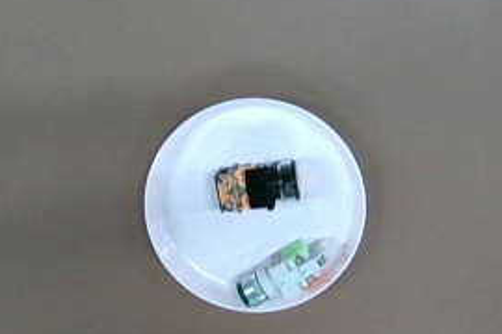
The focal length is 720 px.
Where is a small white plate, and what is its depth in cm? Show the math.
Pixel: (207, 245)
Endpoints: (145, 205), (365, 205)
Apparent size = 365 - 145 = 220 px
Physical size ~ 18.4 cm
Distance = focal length * physical size / apparent size = 720 * 18.4 / 220 = 60.2 cm
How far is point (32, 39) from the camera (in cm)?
59.3
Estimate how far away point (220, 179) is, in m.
0.587
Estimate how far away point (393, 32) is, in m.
0.594
